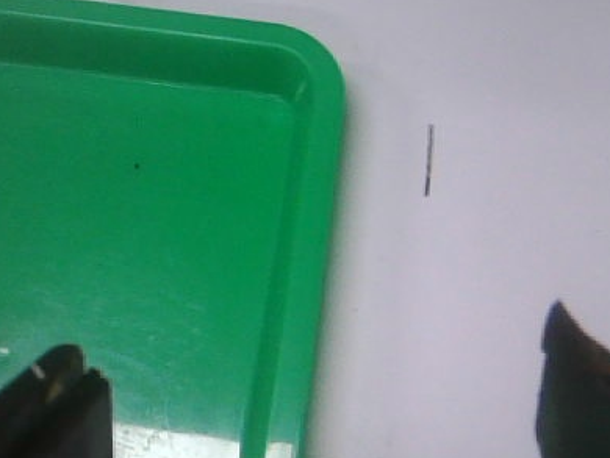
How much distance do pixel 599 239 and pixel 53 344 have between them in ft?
0.806

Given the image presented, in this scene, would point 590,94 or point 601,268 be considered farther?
point 590,94

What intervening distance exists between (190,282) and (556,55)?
21.6 centimetres

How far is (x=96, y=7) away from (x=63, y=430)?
296mm

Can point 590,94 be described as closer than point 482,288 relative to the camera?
No

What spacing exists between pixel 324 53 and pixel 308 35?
0.145 feet

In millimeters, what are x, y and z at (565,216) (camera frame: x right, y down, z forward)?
(120, -6, 357)

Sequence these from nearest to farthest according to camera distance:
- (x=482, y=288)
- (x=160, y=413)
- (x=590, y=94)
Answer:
(x=160, y=413)
(x=482, y=288)
(x=590, y=94)

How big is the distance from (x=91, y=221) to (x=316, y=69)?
12.3 centimetres

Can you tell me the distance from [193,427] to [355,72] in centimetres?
18.5

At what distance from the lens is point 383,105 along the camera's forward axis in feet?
1.234

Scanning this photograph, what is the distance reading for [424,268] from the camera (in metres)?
0.347

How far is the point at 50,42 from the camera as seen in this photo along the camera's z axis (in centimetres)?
36.5

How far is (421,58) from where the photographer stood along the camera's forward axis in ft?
1.268

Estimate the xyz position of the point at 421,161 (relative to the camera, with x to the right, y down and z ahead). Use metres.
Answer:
(0.056, -0.032, 0.366)

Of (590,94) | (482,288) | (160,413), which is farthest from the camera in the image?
(590,94)

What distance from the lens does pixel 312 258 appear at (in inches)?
12.57

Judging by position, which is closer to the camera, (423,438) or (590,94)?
(423,438)

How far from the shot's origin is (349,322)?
337mm

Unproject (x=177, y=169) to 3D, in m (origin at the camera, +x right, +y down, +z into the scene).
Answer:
(-0.060, -0.028, 0.360)

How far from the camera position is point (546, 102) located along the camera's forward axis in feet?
1.243

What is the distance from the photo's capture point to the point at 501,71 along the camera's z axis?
1.262ft

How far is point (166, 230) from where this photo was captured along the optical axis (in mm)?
349
